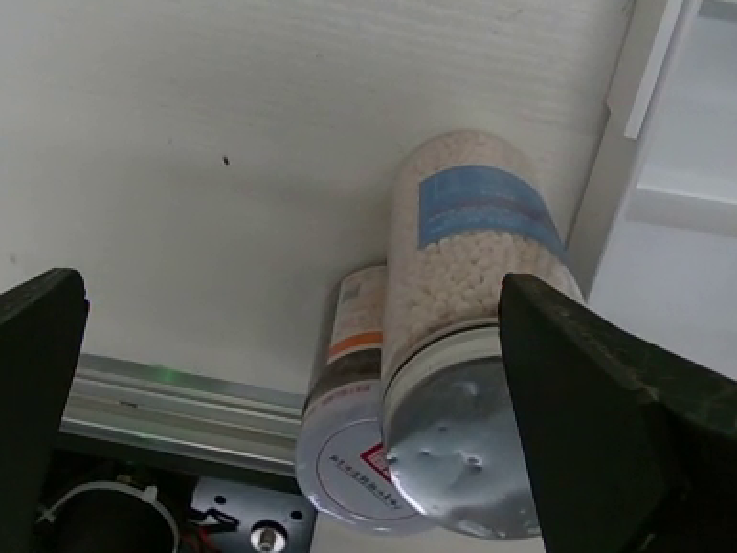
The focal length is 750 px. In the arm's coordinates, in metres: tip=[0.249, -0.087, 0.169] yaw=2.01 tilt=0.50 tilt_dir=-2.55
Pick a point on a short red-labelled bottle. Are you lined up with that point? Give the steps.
Short red-labelled bottle: at (353, 398)
Going straight down, the gripper lands at: (338, 91)
Error right in the picture ≈ 0.012 m
Error up in the picture ≈ -0.081 m
Picture right, in the arm's axes = (cos(yaw), sin(yaw)) = (cos(2.01), sin(2.01)) = (-0.425, 0.905)
Picture up, in the arm's axes = (-sin(yaw), cos(yaw)) = (-0.905, -0.425)
Move = error right × picture right + error up × picture up = 0.012 × (-0.425, 0.905) + (-0.081) × (-0.905, -0.425) = (0.068, 0.045) m
New position = tip + move = (0.249, -0.087) + (0.068, 0.045) = (0.317, -0.042) m
Distance to move = √(0.068² + 0.045²) = 0.082 m
Lined up (within 0.02 m)? 0.082 ≥ 0.02, so no
